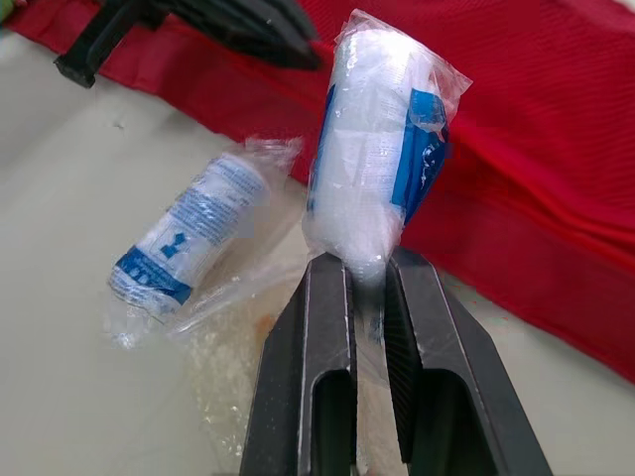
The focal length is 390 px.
The depth of the bandage roll at (372, 169) is 9.2 cm.
The spot at (191, 456) sits 13.3 cm from the camera.
The segment joining the bandage roll at (372, 169) and the spot at (612, 383) has a length of 11.9 cm.
The nearer to the camera, of the spot at (123, 92) and the spot at (402, 280), is the spot at (402, 280).
From where the picture was taken, the spot at (219, 270) is about 16.2 cm away.
The picture puts the spot at (151, 243) at a depth of 14.2 cm.
